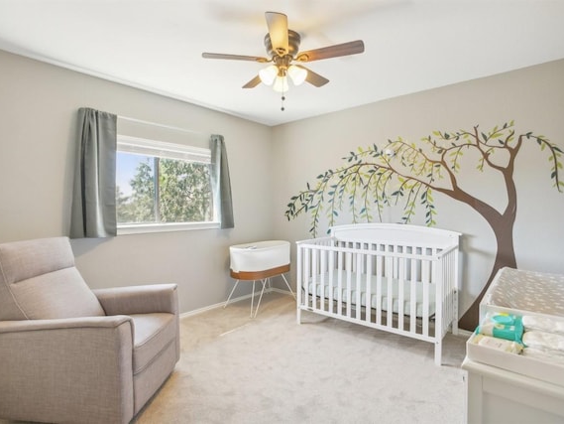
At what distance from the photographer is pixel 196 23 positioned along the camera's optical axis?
182 centimetres

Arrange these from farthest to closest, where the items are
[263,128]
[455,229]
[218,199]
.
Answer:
[263,128], [218,199], [455,229]

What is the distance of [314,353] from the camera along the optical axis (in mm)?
2400

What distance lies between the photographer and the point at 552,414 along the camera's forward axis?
820mm

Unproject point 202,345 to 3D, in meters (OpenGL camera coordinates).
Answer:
(-0.69, -1.15, -2.54)

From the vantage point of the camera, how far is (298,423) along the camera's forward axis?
1.64 metres

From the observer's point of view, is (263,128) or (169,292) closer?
(169,292)

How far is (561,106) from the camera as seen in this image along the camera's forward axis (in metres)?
2.37

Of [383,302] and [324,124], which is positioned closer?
[383,302]

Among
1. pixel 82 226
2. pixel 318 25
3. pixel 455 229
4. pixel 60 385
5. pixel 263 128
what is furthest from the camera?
pixel 263 128

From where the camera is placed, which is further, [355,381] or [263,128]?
[263,128]

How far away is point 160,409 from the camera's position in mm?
1728

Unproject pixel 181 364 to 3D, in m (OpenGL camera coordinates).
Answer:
(-0.76, -1.15, -2.21)

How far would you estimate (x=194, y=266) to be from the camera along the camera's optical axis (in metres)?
3.28

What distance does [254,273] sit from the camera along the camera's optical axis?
327 centimetres

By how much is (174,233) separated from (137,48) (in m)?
1.74

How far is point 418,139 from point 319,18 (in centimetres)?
173

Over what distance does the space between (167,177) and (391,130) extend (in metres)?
2.44

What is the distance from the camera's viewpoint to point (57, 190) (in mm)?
2333

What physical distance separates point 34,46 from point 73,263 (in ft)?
5.18

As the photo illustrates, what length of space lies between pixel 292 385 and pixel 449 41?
2556 mm

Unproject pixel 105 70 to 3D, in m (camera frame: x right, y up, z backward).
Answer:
(-1.48, 1.19, -2.43)

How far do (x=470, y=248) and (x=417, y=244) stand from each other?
0.43 m
